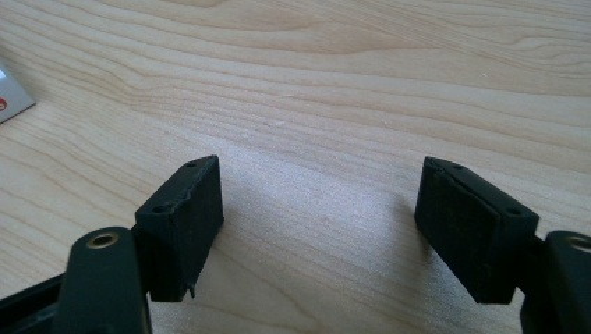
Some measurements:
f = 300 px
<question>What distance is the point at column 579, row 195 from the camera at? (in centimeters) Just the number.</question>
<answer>10.9</answer>
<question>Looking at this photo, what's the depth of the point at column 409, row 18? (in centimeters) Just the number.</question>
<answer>15.5</answer>
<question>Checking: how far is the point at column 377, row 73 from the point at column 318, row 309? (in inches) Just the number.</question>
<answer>4.0</answer>
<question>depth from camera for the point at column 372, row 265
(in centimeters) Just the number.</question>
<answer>9.7</answer>
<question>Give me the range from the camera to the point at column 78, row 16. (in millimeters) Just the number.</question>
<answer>157</answer>
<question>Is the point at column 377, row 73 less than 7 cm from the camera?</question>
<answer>no</answer>
